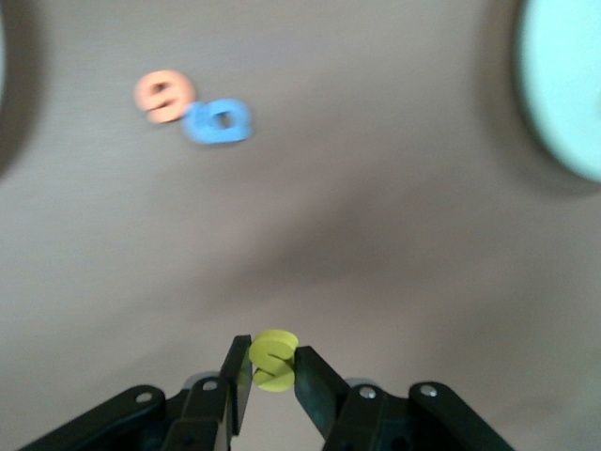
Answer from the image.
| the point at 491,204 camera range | 10 inches |
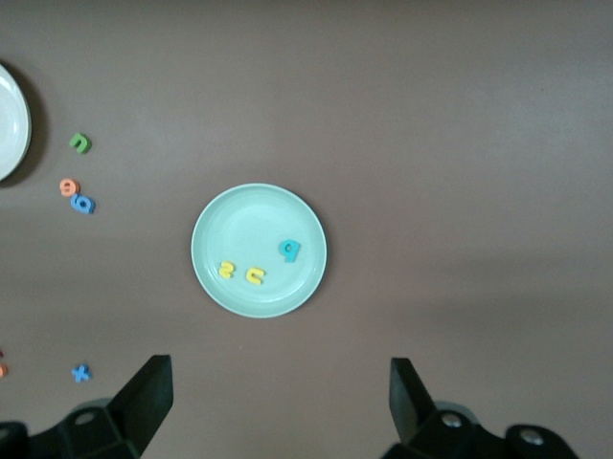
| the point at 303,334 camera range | 23 inches |
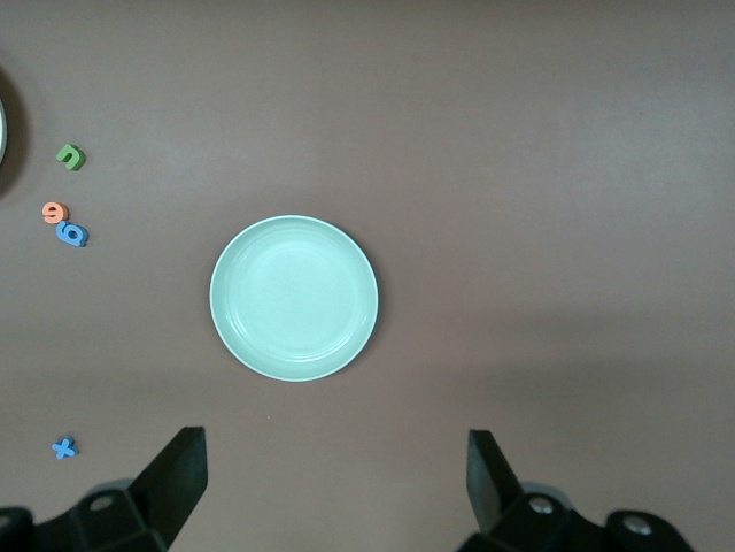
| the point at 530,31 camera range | 20 inches |
